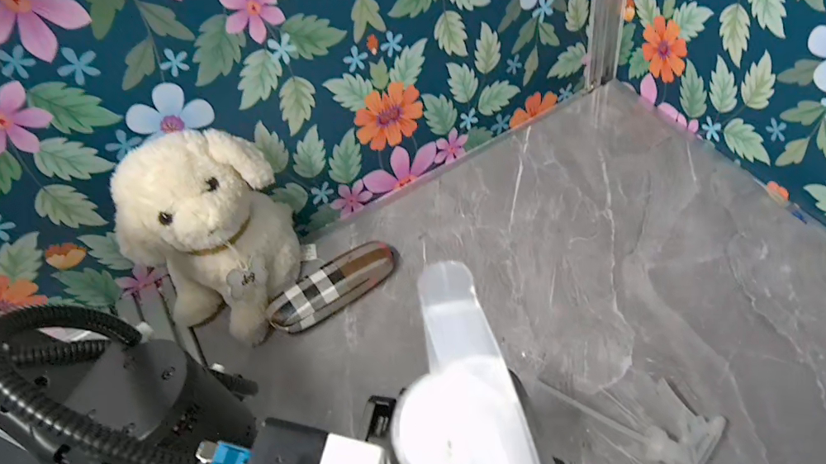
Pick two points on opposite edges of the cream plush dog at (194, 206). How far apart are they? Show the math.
Real span ~ 20.1 cm
Edge pixels: (145, 144), (268, 300)
Span in pixels = sqrt((268 - 145)**2 + (300 - 144)**2) = 199 px
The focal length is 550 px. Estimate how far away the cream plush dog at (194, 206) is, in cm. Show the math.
Depth = focal length * real span / span in pixels = 550 * 20.1 / 199 = 55.6 cm
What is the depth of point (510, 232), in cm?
73.9
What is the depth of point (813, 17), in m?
0.61
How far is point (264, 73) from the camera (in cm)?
63.8
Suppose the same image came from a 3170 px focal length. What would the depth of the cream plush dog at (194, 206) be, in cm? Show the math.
Depth = focal length * real span / span in pixels = 3170 * 20.1 / 199 = 320.2 cm
